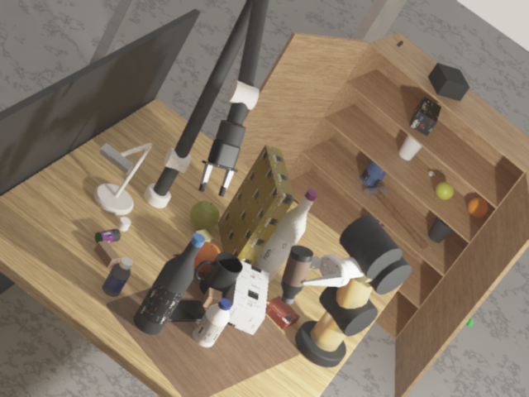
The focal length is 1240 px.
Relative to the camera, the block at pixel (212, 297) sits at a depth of 3.16 meters.
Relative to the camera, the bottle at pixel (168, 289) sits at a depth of 2.92 meters.
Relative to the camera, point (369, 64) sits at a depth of 4.41 meters.
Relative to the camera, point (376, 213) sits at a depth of 4.44 meters.
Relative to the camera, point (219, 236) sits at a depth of 3.43 meters.
